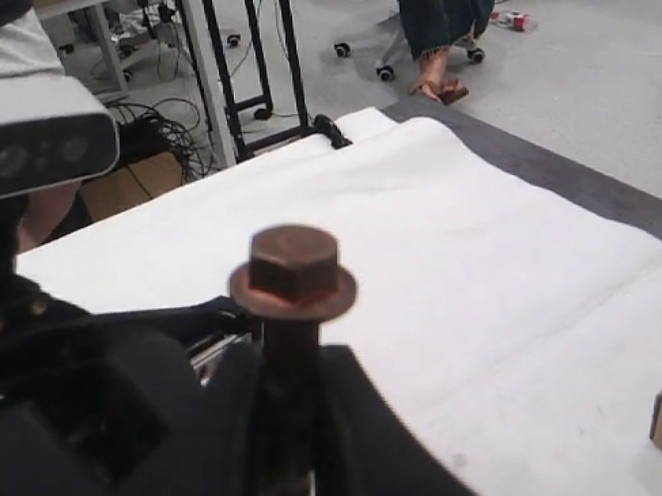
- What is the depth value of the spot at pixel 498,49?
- 278 centimetres
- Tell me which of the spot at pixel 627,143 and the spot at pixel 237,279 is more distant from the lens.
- the spot at pixel 627,143
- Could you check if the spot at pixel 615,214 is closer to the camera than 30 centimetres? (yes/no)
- no
